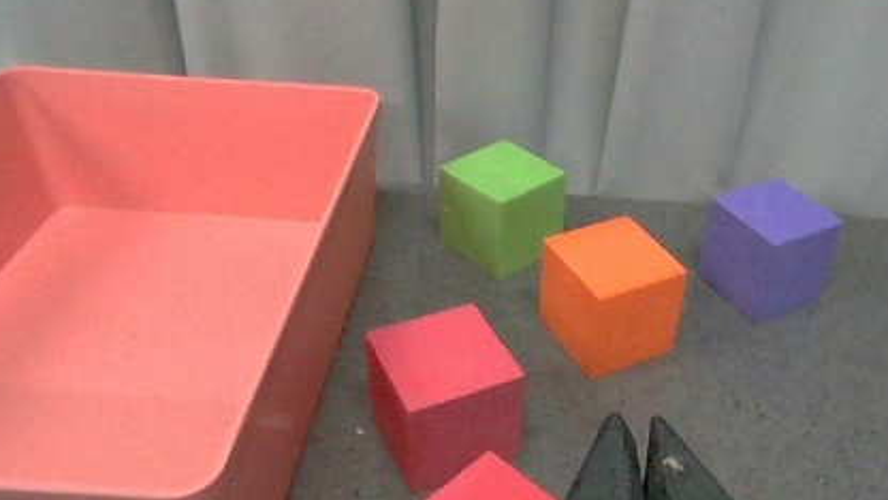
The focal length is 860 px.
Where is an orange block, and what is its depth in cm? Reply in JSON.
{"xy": [611, 280], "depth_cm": 46.7}
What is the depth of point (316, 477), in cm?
42.4
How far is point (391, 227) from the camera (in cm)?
61.0
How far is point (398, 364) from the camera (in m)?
0.405
